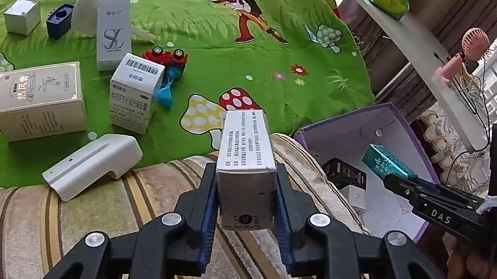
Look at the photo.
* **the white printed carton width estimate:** 2.3 cm.
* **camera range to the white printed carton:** 11.2 cm.
